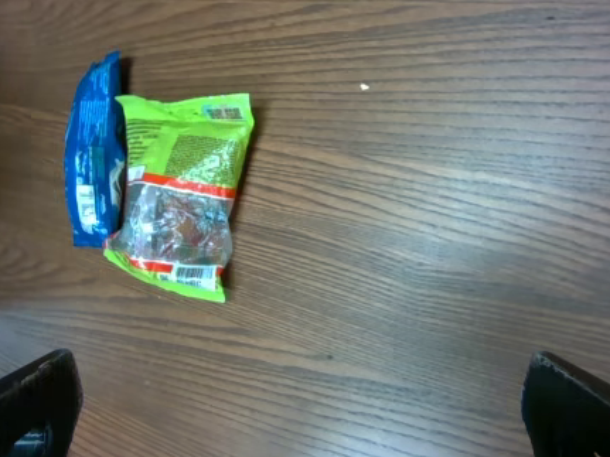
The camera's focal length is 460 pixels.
If I exchange the positions of the white barcode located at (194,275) and the blue packet located at (94,143), which way does the blue packet located at (94,143) travel in this photo, right or left?
A. right
B. left
A.
To narrow the gap between the blue packet located at (94,143) and the white barcode by nudging only the white barcode, which side of the white barcode do you touch, left or right, in the camera's view?
A. right
B. left
A.
If a scanner read this picture from top to bottom, which of the white barcode or the blue packet located at (94,143) would get scanned last?
A. the white barcode
B. the blue packet
A.
Reading the photo row by row from the top, which of the blue packet located at (94,143) or the white barcode would you reach first?
A. the white barcode
B. the blue packet
B.
